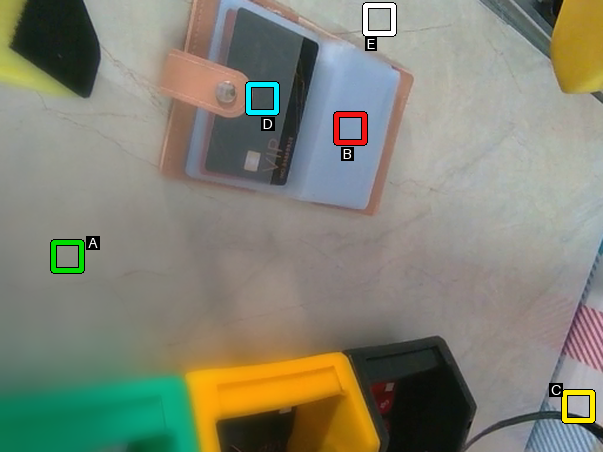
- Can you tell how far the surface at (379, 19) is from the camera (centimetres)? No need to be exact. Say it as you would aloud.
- Thirty centimetres
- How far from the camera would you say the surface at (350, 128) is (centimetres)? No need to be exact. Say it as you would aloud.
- Twenty-nine centimetres
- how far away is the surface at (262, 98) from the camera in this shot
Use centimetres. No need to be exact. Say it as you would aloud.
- Twenty-six centimetres
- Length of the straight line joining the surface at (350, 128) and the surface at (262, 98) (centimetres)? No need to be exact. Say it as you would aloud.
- Six centimetres
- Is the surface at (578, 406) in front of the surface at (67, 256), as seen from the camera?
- Nope
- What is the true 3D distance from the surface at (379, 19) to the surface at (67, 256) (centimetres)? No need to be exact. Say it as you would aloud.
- Twenty-three centimetres
